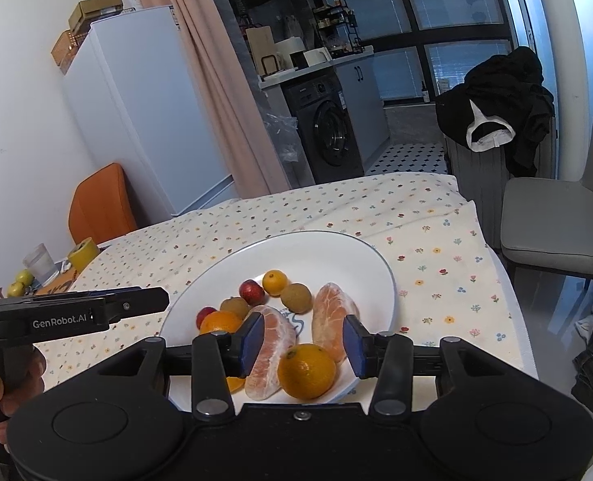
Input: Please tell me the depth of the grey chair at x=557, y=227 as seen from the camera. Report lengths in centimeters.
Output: 58.9
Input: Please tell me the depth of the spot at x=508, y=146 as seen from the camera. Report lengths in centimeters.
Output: 79.1
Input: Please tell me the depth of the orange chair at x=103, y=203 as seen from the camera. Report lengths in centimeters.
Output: 111.3
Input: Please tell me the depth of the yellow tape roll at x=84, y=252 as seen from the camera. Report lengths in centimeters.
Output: 56.3
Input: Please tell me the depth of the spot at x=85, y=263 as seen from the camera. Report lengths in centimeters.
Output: 56.4
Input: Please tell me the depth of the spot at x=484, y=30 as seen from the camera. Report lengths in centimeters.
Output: 155.0
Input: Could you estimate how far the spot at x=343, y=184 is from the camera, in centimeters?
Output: 46.6
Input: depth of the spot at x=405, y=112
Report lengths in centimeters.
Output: 234.4
